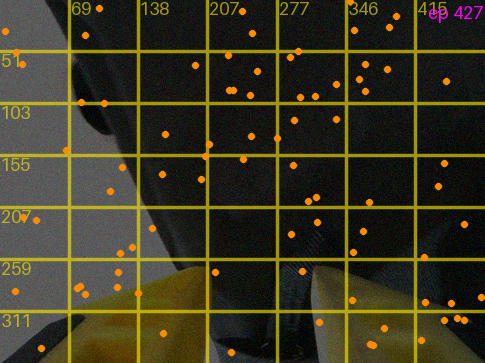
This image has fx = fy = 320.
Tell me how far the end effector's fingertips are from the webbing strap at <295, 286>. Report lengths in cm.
1.5
